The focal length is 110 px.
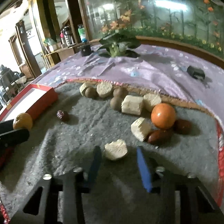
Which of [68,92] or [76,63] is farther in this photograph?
[76,63]

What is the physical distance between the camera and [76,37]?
1.276 metres

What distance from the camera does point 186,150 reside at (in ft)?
0.344

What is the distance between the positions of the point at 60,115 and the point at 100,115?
7.2 cm

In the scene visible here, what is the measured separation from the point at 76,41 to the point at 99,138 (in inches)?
68.76

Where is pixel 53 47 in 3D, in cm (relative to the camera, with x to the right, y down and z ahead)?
(-108.5, -124.3, 150.0)

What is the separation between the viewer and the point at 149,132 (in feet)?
0.395

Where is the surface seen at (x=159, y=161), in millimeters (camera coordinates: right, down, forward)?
(55, 57, 105)

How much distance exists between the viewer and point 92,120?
0.165 meters

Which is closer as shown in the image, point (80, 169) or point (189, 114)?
point (80, 169)

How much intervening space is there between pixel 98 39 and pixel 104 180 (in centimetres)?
153.7

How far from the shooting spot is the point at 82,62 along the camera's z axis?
425mm

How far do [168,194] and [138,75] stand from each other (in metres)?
0.245

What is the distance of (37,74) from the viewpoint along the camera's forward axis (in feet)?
9.530

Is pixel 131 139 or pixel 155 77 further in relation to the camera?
pixel 155 77

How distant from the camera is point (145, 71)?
0.236m

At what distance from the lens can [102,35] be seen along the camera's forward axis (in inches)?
46.48
